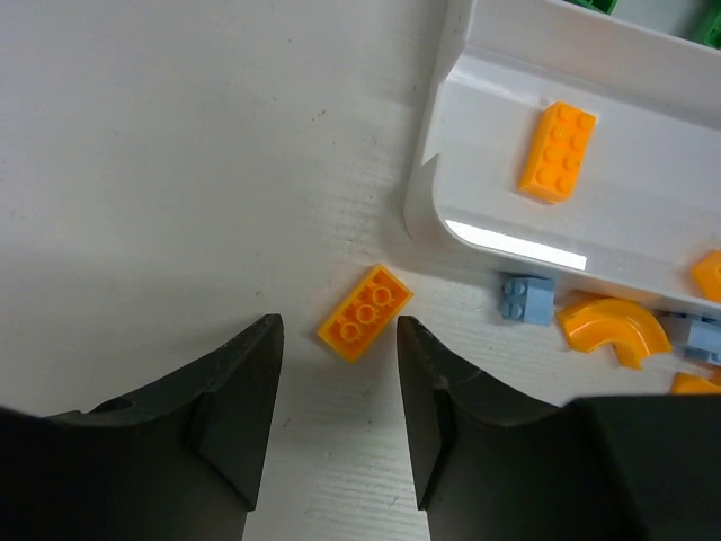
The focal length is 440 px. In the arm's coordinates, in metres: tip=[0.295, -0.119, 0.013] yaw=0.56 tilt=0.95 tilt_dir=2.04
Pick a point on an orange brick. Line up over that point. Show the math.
Orange brick: at (362, 312)
Where the gripper would land: (345, 324)
Offset right in the picture ≈ 0.006 m
Offset up in the picture ≈ 0.004 m
Picture right, in the arm's axes = (cos(yaw), sin(yaw)) = (cos(0.56), sin(0.56)) = (0.847, 0.531)
Picture up, in the arm's axes = (-sin(yaw), cos(yaw)) = (-0.531, 0.847)
Move = offset right * picture right + offset up * picture up = 0.006 * (0.847, 0.531) + 0.004 * (-0.531, 0.847) = (0.003, 0.007) m
Target = tip + move = (0.295, -0.119) + (0.003, 0.007) = (0.298, -0.112) m
Distance to move = sqrt(0.003^2 + 0.007^2) = 0.008 m
Lined up before moving (within 0.02 m)? 0.008 < 0.02, so yes
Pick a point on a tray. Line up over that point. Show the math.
Tray: at (450, 136)
Where the gripper would land: (345, 324)
Offset right in the picture ≈ 0.039 m
Offset up in the picture ≈ 0.068 m
Picture right, in the arm's axes = (cos(yaw), sin(yaw)) = (cos(0.56), sin(0.56)) = (0.847, 0.531)
Picture up, in the arm's axes = (-sin(yaw), cos(yaw)) = (-0.531, 0.847)
Move = offset right * picture right + offset up * picture up = 0.039 * (0.847, 0.531) + 0.068 * (-0.531, 0.847) = (-0.003, 0.078) m
Target = tip + move = (0.295, -0.119) + (-0.003, 0.078) = (0.292, -0.041) m
Distance to move = sqrt((-0.003)^2 + 0.078^2) = 0.078 m
Lined up before moving (within 0.02 m)? 0.078 >= 0.02, so no
